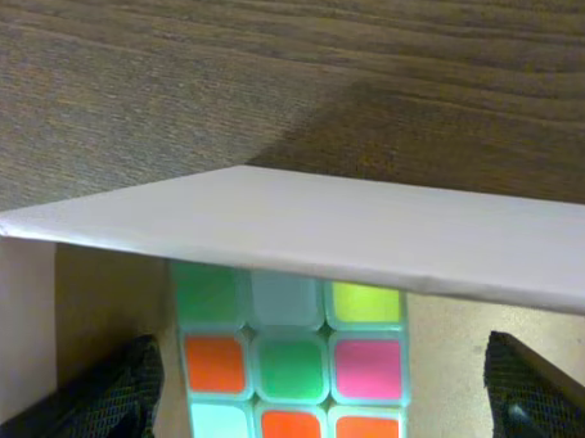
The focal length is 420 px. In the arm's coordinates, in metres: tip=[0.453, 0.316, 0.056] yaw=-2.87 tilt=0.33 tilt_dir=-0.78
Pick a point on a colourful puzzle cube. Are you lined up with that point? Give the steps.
Colourful puzzle cube: at (288, 356)
Where the gripper would land: (316, 344)
Offset right in the picture ≈ -0.007 m
Offset up in the picture ≈ -0.003 m
Picture right, in the arm's axes = (cos(yaw), sin(yaw)) = (cos(-2.87), sin(-2.87)) = (-0.963, -0.268)
Picture up, in the arm's axes = (-sin(yaw), cos(yaw)) = (0.268, -0.963)
Move = offset right × picture right + offset up × picture up = -0.007 × (-0.963, -0.268) + (-0.003) × (0.268, -0.963) = (0.006, 0.005) m
Target = tip + move = (0.453, 0.316) + (0.006, 0.005) = (0.459, 0.321) m
Distance to move = √(0.006² + 0.005²) = 0.008 m
Lined up (within 0.02 m)? 0.008 < 0.02, so yes
